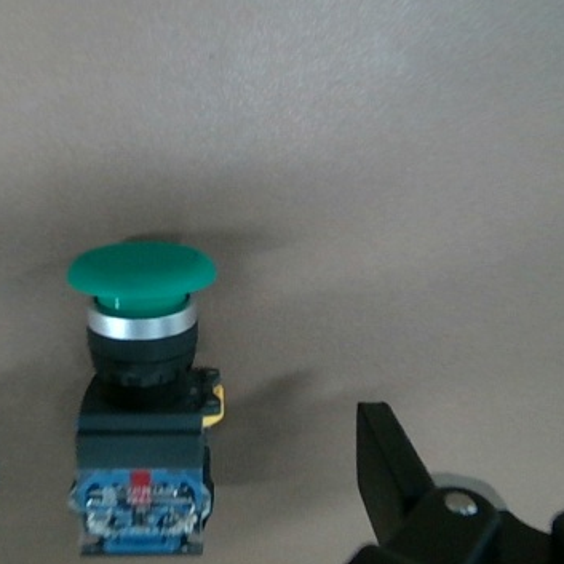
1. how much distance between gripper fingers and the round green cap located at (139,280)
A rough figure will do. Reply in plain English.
Distance from the fingertips to the round green cap located at (139,280): 0.04 m.
